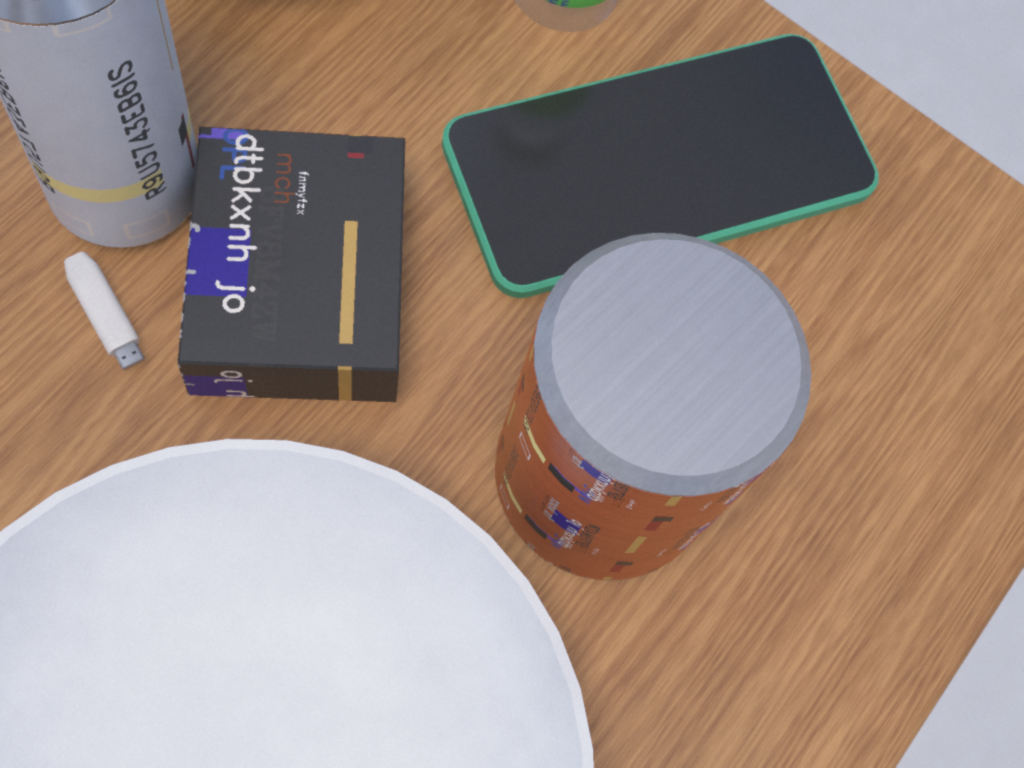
1. Give the depth of the phone at (657, 158) relative to the camera. Roughly is fine.
I'd say 475 mm.
2. How far away does the can at (648, 403) sit from the point where this was shot? Roughly is fine.
330 mm, roughly.
3. From the camera, how far is the box at (294, 266)? Roughly is fine.
That's 419 mm.
4. What is the distance between the camera and the spot at pixel (110, 683)? Roughly is fine.
The camera is 391 mm from the spot at pixel (110, 683).
5. Find the depth of the spot at pixel (519, 424). Roughly is fine.
Maybe 368 mm.
6. Range to the plug at (103, 310)? Roughly is fine.
Its depth is about 432 mm.
7. How far from the phone at (657, 158) is the plug at (103, 310)? Roughly is fine.
Straight line: 203 mm.
